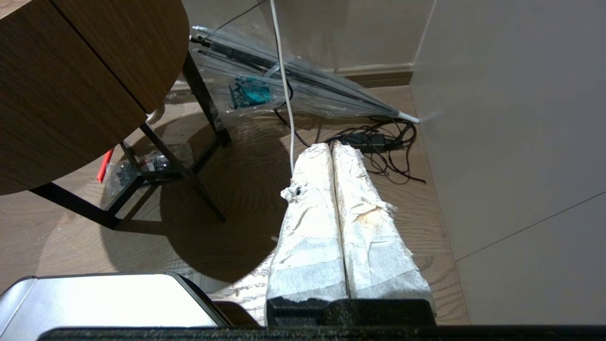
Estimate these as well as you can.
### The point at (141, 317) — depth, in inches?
17 in

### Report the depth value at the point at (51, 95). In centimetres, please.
26 cm

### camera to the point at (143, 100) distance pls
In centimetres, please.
34 cm

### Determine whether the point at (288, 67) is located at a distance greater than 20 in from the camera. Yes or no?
yes

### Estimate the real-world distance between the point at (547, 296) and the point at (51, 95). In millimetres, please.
597 mm

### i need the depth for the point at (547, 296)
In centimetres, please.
39 cm

